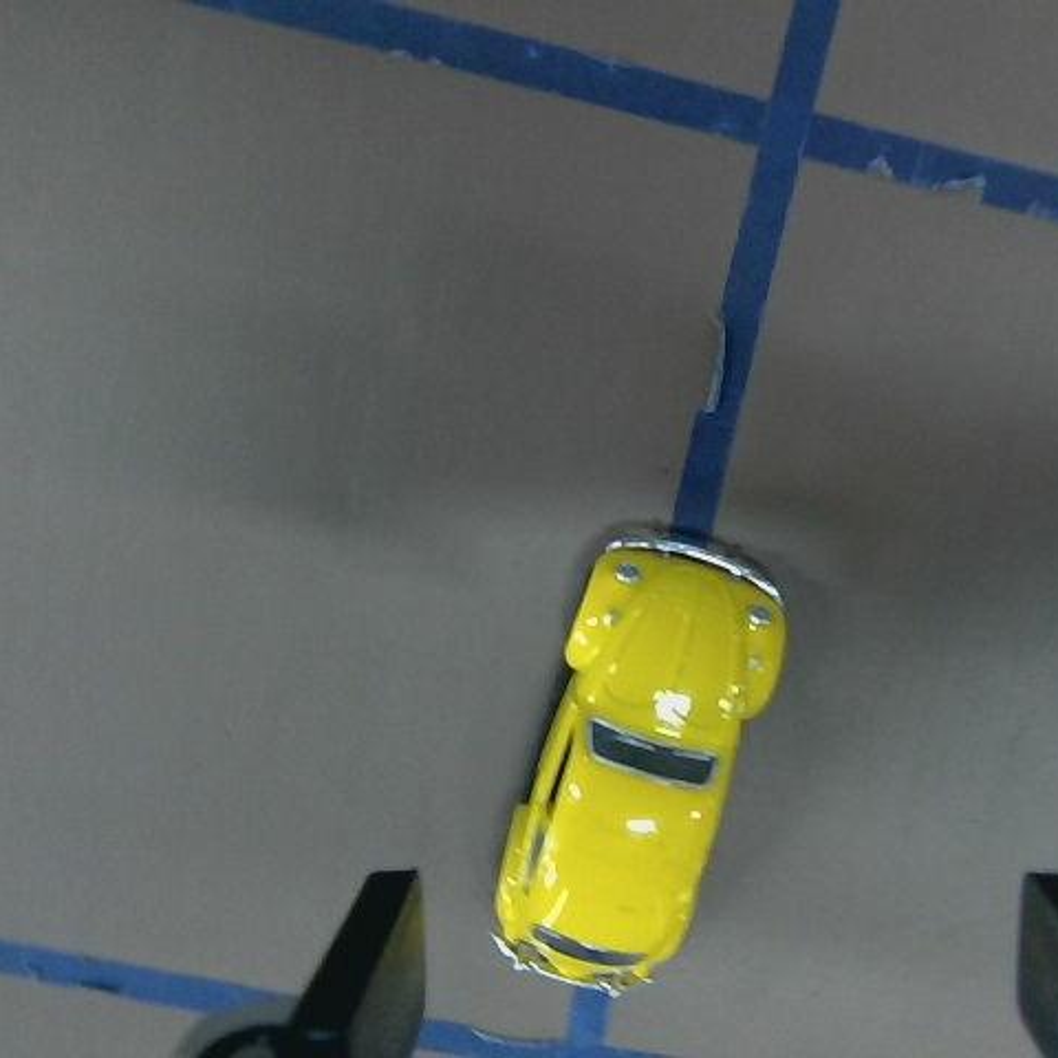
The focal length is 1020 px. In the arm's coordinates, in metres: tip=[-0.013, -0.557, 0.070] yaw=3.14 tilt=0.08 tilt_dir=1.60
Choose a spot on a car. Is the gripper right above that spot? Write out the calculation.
Car: pixel (677, 640)
Spot straight below the gripper: (695, 745)
Offset right in the image ≈ -0.003 m
Offset up in the image ≈ 0.021 m
Image right, in the arm's axes = (cos(yaw), sin(yaw)) = (cos(3.14), sin(3.14)) = (-1.000, 0.002)
Image up, in the arm's axes = (-sin(yaw), cos(yaw)) = (-0.002, -1.000)
Move = offset right × image right + offset up × image up = -0.003 × (-1.000, 0.002) + 0.021 × (-0.002, -1.000) = (0.003, -0.021) m
Target = tip + move = (-0.013, -0.557) + (0.003, -0.021) = (-0.010, -0.578) m
Distance to move = √(0.003² + (-0.021)²) = 0.021 m
Lined up (within 0.02 m)? 0.021 ≥ 0.02, so no
